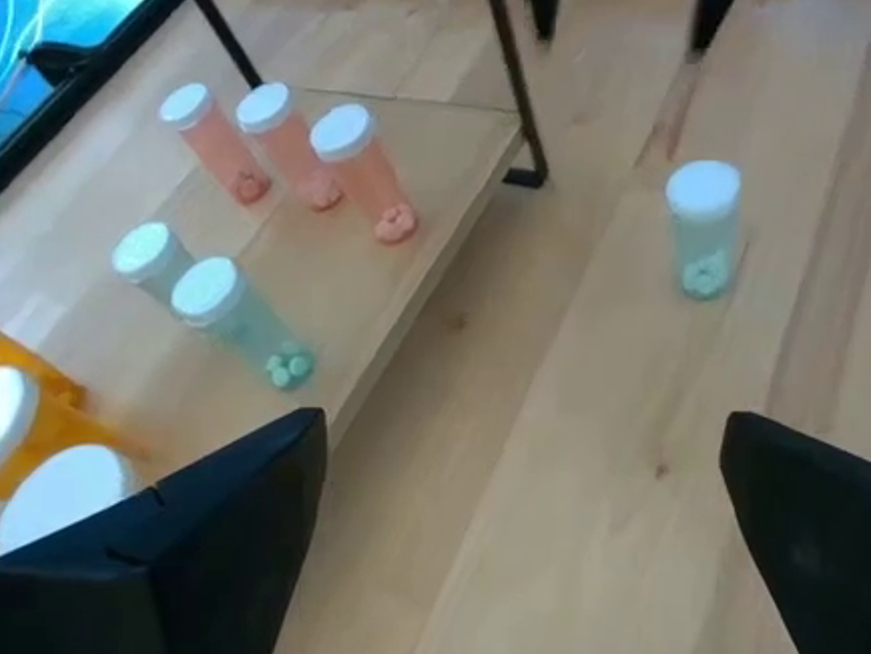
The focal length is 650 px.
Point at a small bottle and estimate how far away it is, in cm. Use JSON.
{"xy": [346, 145], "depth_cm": 25.6}
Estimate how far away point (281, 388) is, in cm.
27.5
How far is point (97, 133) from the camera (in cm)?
55.9
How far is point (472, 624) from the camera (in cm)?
24.6
